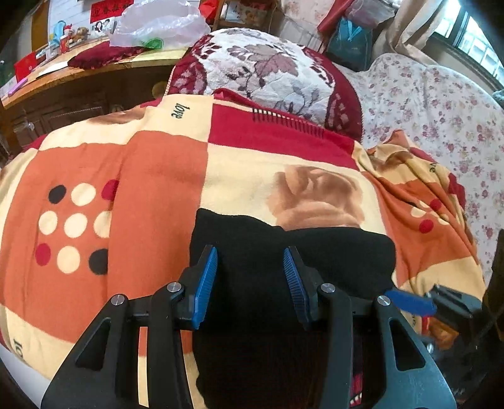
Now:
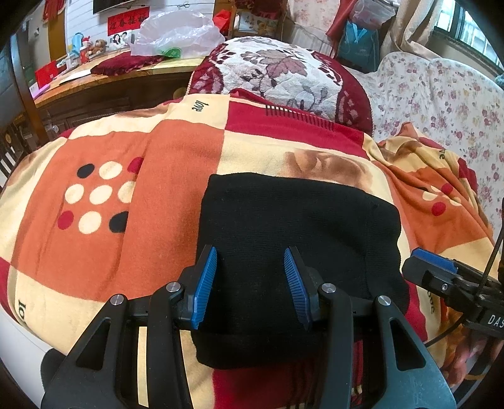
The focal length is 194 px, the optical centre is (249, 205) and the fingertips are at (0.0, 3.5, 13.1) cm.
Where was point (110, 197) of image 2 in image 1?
[85, 229]
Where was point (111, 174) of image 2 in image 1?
[84, 199]
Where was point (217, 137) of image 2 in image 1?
[199, 153]
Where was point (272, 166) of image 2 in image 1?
[260, 190]
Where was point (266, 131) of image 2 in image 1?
[253, 142]
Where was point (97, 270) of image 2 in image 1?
[85, 313]
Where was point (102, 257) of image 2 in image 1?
[88, 299]
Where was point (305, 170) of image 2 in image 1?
[296, 193]
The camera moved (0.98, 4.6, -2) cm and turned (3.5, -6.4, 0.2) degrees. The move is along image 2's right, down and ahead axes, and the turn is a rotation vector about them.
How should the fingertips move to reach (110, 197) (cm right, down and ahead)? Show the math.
Match in image 1: (85, 229)
Lens distortion: too large to triangulate
Estimated depth ~ 19.1 cm
Right of the camera ~ -16.9 cm
Down from the camera ~ -1.0 cm
Offset = (right, down, depth) - fingertips = (-16.9, -1.0, 19.1) - (0.0, 3.5, 13.1) = (-16.9, -4.5, 6.0) cm
Between the fingers? no
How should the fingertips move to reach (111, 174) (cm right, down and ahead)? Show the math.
Match in image 1: (84, 199)
Lens distortion: too large to triangulate
Estimated depth ~ 20.8 cm
Right of the camera ~ -18.3 cm
Down from the camera ~ -4.2 cm
Offset = (right, down, depth) - fingertips = (-18.3, -4.2, 20.8) - (0.0, 3.5, 13.1) = (-18.3, -7.7, 7.7) cm
Between the fingers? no
